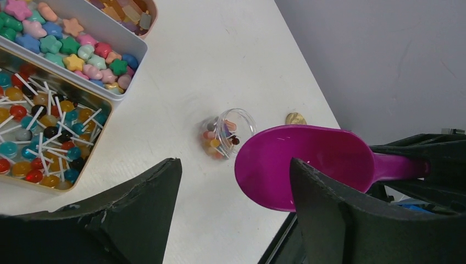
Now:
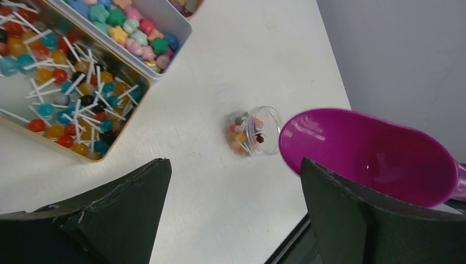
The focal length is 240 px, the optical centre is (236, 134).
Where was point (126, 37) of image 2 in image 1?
[83, 64]
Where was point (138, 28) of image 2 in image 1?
[94, 53]
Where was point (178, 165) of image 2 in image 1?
hidden
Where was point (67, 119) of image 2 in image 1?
[31, 154]
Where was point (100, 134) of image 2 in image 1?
[70, 163]
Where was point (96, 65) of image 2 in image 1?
[55, 96]
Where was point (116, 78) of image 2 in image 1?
[78, 105]
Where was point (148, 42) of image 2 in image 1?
[106, 65]
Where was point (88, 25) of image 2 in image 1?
[39, 59]
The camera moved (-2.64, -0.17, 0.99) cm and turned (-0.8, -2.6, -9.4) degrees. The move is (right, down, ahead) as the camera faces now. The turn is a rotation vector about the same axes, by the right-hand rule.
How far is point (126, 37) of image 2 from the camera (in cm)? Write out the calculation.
Same point in image 1: (83, 64)
Lens distortion: small
Corrected for the turn = (83, 64) rotated by (0.8, 2.6, 9.4) degrees = (110, 40)
Parallax in x = 110 − 126 = -16 px
Pixels from centre = 110 − 236 = -126 px
Depth = (focal length × move right − pixels from centre × move ahead) ÷ parallax = (240 × (-2.64) − (-126) × 0.99) ÷ (-16) = (-633.6 − (-124.74)) ÷ (-16) = -508.86 ÷ (-16) = 31.8 cm
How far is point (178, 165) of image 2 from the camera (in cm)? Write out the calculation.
Same point in image 1: hidden, so can't triangulate
Depth by eye ≈ 34.4 cm
